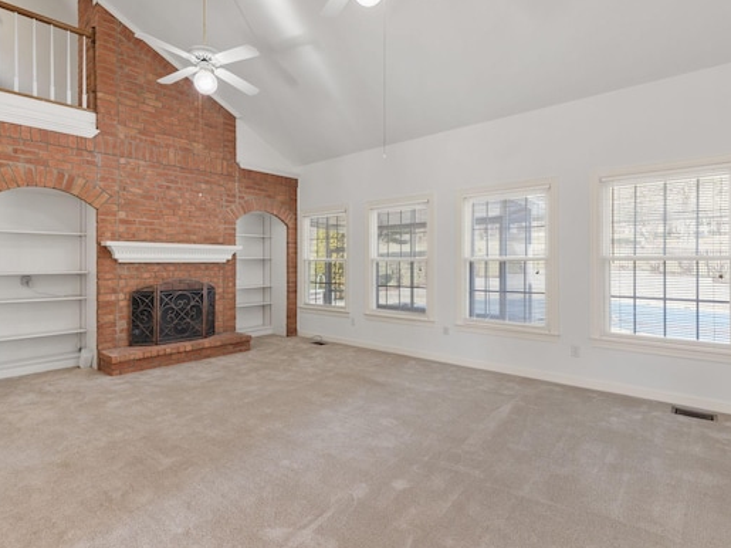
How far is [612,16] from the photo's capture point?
11.3 ft

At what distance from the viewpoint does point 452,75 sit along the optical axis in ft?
14.7

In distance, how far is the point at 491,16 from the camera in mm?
3725

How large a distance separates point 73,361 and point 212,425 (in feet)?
9.93

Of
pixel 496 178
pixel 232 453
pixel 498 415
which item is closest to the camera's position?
pixel 232 453

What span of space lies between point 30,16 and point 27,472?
4.58 m

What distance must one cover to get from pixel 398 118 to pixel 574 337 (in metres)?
3.26

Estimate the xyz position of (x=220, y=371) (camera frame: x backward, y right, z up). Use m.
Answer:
(-4.87, -1.67, -1.12)

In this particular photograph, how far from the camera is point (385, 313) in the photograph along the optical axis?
604 centimetres

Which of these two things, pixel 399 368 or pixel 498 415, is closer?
pixel 498 415

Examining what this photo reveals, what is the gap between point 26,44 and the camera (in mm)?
5410

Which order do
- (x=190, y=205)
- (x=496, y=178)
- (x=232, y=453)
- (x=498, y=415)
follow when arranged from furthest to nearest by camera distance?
(x=190, y=205)
(x=496, y=178)
(x=498, y=415)
(x=232, y=453)

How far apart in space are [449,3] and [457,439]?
3658mm

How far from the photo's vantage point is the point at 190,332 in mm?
5565

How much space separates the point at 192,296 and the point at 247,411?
100 inches

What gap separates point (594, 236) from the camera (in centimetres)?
425

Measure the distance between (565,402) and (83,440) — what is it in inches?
155

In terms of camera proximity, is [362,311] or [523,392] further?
[362,311]

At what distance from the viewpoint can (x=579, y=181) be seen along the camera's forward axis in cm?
432

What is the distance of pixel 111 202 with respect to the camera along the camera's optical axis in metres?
5.00

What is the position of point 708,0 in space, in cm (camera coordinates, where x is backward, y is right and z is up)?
(-315, 257, 205)

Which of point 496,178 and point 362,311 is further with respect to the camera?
point 362,311

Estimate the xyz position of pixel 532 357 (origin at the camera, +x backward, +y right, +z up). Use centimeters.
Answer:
(-469, 184, -91)
